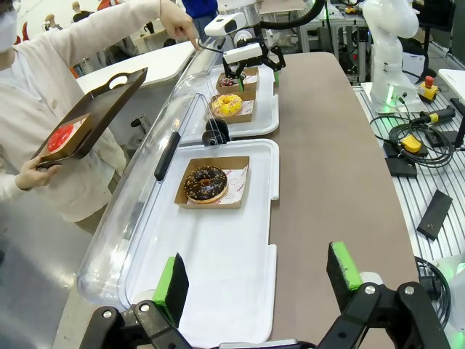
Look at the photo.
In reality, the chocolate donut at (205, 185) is 9.1 cm wide.
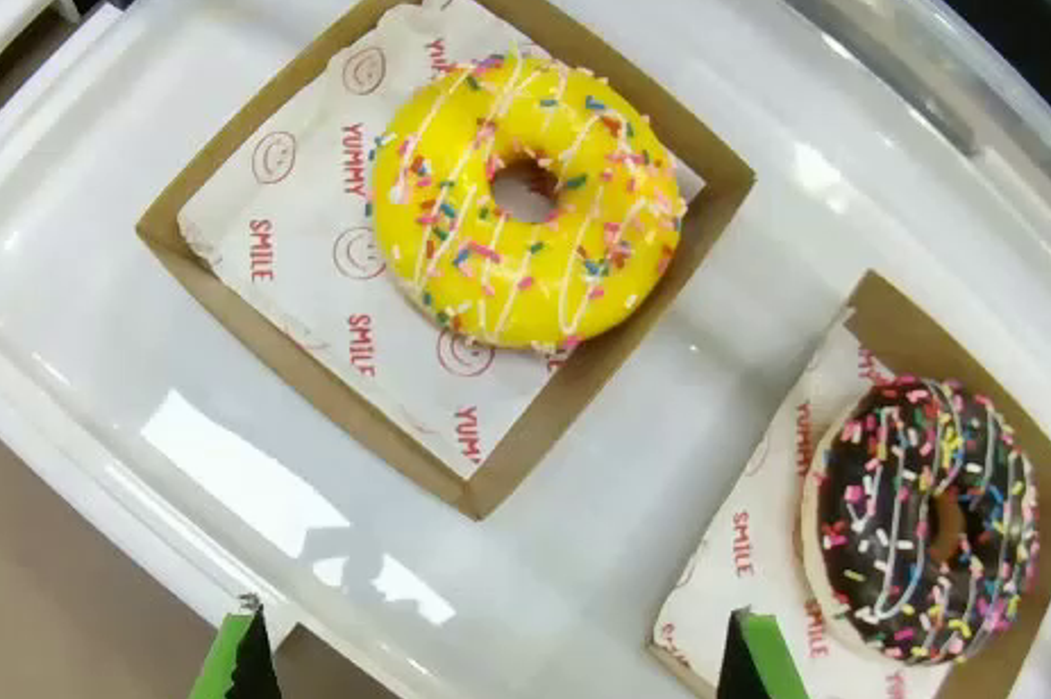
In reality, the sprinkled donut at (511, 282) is 9.0 cm wide.
